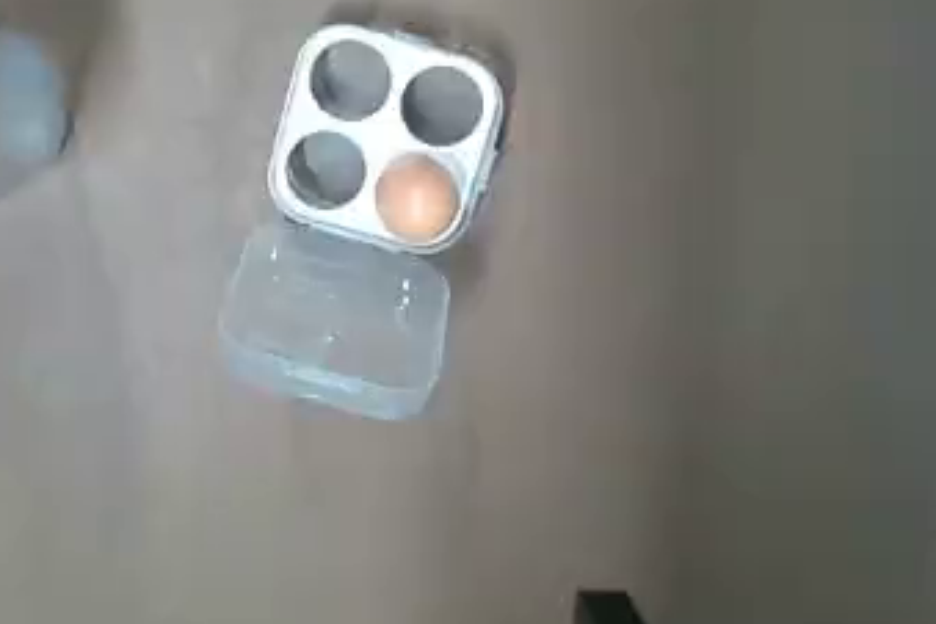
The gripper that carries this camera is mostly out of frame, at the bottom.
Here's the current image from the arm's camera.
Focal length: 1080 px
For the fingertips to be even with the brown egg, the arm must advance 369 millimetres.
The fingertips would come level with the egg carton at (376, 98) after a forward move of 396 millimetres.
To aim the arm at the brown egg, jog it 48 millimetres to the right and 35 millimetres up.
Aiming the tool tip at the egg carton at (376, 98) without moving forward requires 29 millimetres to the right and 82 millimetres up.
